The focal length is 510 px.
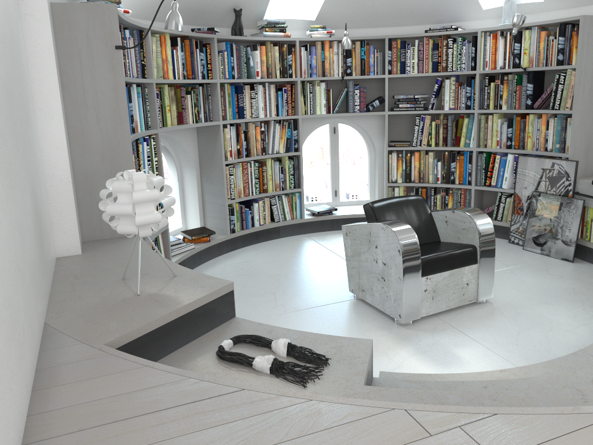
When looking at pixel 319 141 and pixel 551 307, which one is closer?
pixel 551 307

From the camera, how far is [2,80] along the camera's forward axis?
170cm

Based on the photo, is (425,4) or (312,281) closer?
(312,281)

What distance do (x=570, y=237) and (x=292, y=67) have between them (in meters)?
3.05

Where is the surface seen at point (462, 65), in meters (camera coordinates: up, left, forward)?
(1.40, -1.65, 5.09)

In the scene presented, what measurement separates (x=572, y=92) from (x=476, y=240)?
1.85 meters

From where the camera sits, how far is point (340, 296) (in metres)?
3.90

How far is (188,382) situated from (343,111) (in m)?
4.58

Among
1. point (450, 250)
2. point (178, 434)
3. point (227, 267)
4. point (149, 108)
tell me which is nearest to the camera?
point (178, 434)

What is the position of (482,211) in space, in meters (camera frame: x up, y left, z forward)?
(-0.03, -1.33, 3.66)

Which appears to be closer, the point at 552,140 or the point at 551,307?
the point at 551,307

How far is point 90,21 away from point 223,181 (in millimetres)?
2240

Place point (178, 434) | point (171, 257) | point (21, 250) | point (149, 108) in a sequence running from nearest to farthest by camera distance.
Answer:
1. point (178, 434)
2. point (21, 250)
3. point (149, 108)
4. point (171, 257)

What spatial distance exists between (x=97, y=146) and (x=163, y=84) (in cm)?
136

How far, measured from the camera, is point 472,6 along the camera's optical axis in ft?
16.7

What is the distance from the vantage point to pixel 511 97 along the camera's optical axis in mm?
4913

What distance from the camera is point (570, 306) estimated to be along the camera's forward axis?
358 cm

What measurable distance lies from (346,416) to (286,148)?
13.8ft

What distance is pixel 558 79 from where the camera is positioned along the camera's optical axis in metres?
4.51

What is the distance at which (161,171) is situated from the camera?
4071 millimetres

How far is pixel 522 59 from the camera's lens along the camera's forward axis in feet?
15.7

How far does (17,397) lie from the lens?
131 centimetres

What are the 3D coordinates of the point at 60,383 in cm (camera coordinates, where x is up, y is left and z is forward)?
(-54, 72, 156)
